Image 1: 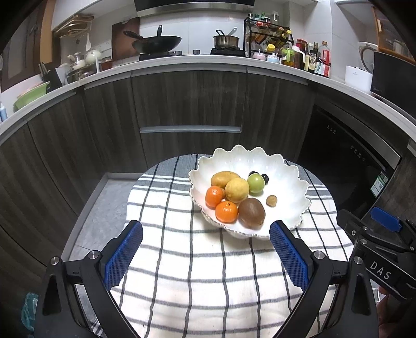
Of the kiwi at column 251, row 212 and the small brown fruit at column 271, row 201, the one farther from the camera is the small brown fruit.
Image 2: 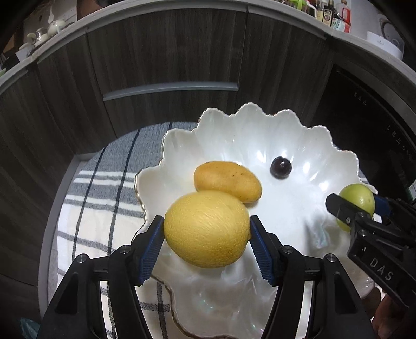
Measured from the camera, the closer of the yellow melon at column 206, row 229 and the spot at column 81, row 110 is the yellow melon at column 206, row 229.
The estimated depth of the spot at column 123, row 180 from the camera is 21 cm.
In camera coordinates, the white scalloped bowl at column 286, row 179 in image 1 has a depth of 39 cm.
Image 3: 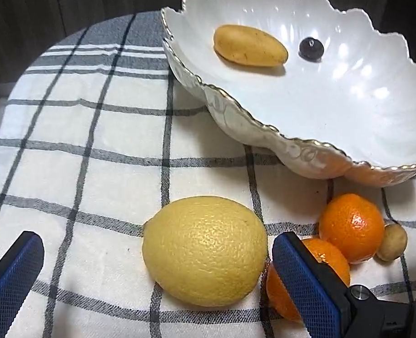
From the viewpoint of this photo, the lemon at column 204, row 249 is 11 cm away.
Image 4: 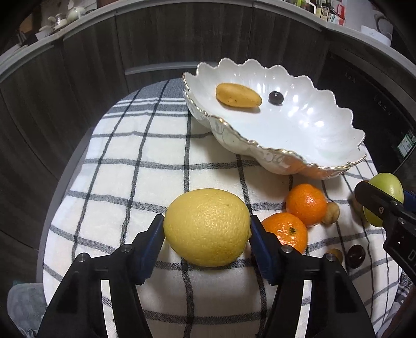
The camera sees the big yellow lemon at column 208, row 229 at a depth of 9 cm.
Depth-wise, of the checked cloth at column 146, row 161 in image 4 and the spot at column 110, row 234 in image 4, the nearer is the spot at column 110, row 234 in image 4.
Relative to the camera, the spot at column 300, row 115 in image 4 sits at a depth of 25 cm.
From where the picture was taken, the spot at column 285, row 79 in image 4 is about 26 cm away.
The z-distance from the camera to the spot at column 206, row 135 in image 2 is 19 cm.
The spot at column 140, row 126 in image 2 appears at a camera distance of 69 cm.
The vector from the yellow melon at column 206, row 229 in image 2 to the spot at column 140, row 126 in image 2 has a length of 73 cm.
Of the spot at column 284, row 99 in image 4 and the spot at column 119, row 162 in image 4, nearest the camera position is the spot at column 119, row 162 in image 4.
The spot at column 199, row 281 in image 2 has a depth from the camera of 12 cm.
